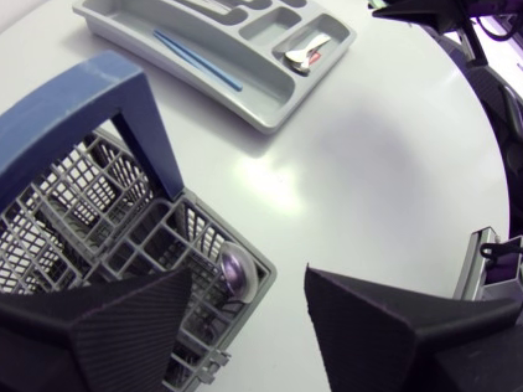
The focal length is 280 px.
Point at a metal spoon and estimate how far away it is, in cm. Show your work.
Location: (234, 269)
Endpoints: (223, 278), (255, 265)
Span in the image = sqrt((255 - 223)^2 + (278 - 265)^2) = 35 px
Physical span: about 1.5 cm
Distance from the camera = focal length * physical span / span in the image = 280 * 1.5 / 35 = 12.0 cm
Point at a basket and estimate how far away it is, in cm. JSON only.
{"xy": [52, 210], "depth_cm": 12.5}
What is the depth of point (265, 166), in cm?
29.4
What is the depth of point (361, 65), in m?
0.397
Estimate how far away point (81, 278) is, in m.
0.115
